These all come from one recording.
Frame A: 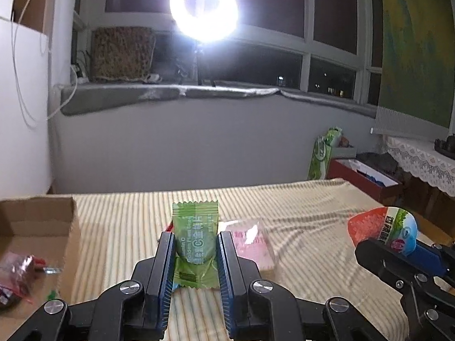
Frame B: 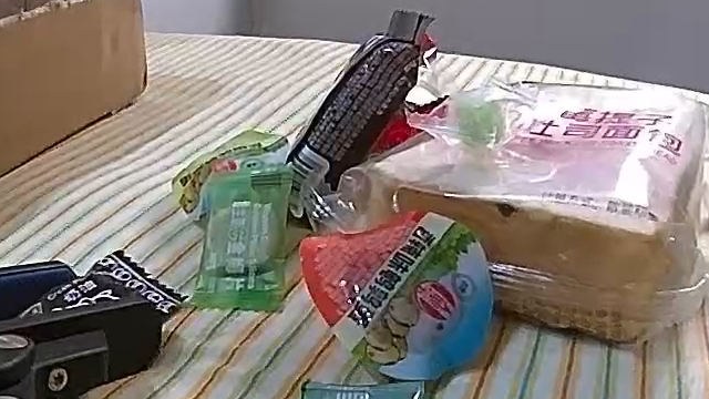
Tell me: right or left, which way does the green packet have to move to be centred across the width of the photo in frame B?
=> right
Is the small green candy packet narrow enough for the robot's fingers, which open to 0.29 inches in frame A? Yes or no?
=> no
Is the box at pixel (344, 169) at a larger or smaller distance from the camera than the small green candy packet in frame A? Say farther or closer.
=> farther
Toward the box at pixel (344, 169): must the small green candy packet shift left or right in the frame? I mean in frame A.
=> right
